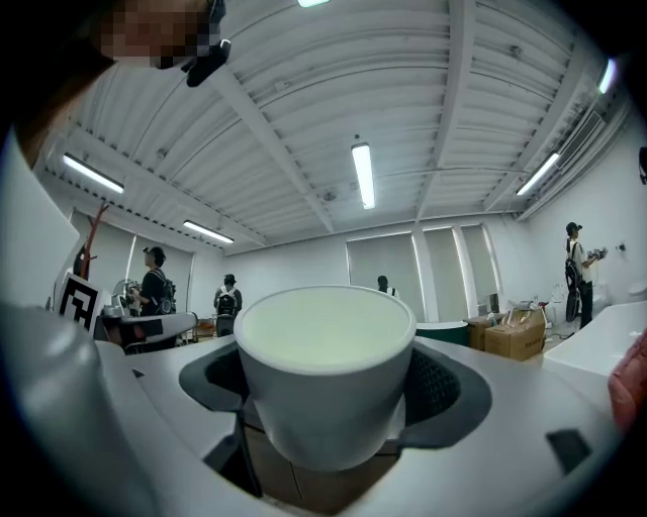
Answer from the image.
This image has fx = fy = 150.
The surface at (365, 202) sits 266.5 centimetres from the camera.
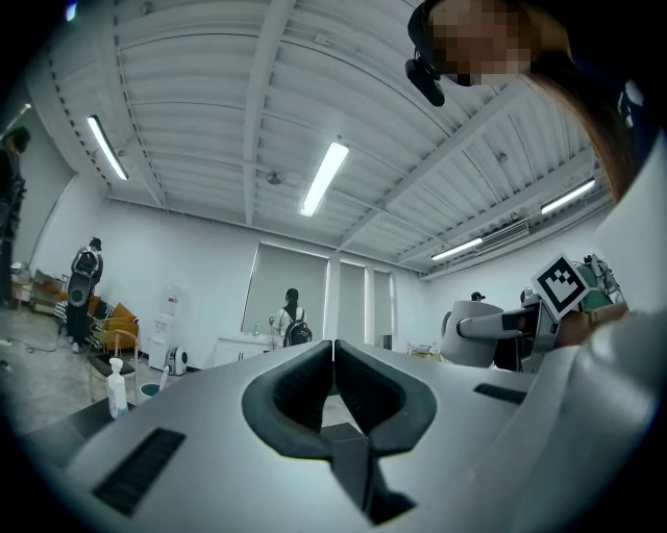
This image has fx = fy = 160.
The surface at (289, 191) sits 274.5 centimetres from the camera.
